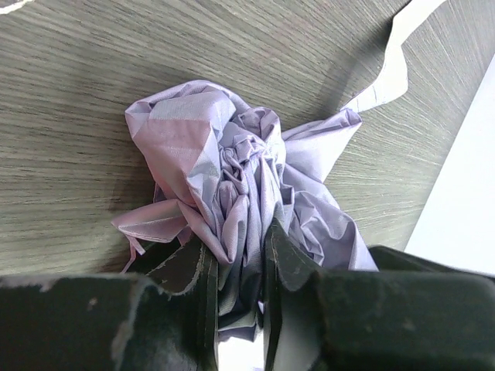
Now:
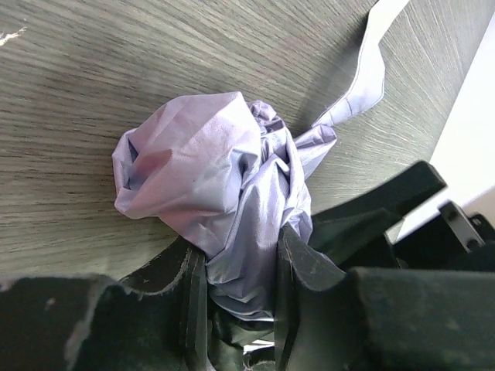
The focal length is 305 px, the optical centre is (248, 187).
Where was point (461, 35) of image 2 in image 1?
[481, 26]
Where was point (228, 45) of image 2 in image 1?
[232, 22]
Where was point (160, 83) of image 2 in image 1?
[166, 54]
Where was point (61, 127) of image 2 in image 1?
[72, 89]
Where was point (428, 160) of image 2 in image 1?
[445, 156]
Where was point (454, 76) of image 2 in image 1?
[473, 70]
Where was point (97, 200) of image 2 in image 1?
[105, 163]
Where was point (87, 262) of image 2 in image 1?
[94, 222]
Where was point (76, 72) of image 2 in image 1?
[87, 37]
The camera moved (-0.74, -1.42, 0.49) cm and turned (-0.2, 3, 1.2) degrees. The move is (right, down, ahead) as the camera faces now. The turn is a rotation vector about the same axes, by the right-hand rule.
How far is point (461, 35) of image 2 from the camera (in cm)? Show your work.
In image 1: (481, 26)
Lens distortion: small
Without the rotation = (481, 26) rotated by (0.2, -3, -1.2) degrees = (454, 26)
Shift in y = 26 - 35 = -9 px, too small to triangulate
Depth: about 42.4 cm
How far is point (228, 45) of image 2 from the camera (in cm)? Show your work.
In image 1: (232, 22)
Lens distortion: small
Without the rotation = (232, 22) rotated by (0.2, -3, -1.2) degrees = (212, 20)
Shift in y = 20 - 45 = -25 px
Pixels from centre = 20 - 187 = -167 px
Depth = (focal length * move down - pixels from centre * move ahead) / shift = (305 * (-1.42) - (-167) * 0.49) / (-25) = (-433.1 - (-81.83)) / (-25) = -351.27 / (-25) = 14.1 cm
